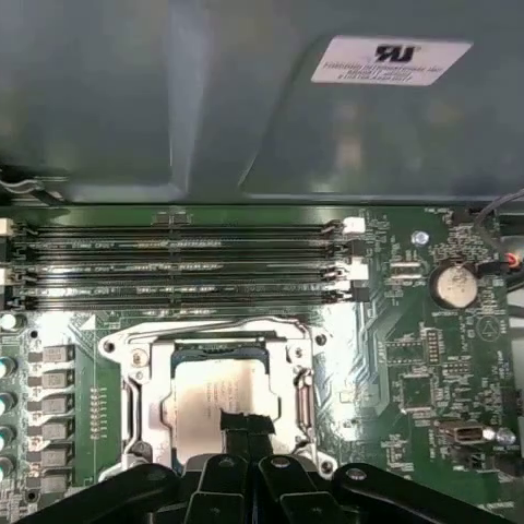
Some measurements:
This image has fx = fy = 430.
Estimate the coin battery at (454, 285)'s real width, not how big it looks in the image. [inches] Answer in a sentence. The breadth of the coin battery at (454, 285) is about 0.9 in.
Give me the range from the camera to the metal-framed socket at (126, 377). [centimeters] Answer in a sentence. In this image, the depth of the metal-framed socket at (126, 377) is roughly 18.5 cm.
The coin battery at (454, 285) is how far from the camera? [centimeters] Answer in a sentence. The estimated depth of the coin battery at (454, 285) from the camera is 20.4 cm.
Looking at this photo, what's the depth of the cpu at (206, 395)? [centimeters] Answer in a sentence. The cpu at (206, 395) has a depth from the camera of 18.4 cm.
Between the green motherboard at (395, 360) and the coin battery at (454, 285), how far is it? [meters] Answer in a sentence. The green motherboard at (395, 360) lies at a distance from the coin battery at (454, 285) of about 0.046 m.
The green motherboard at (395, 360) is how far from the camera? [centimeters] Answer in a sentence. From the lens, the green motherboard at (395, 360) is about 20.3 cm away.
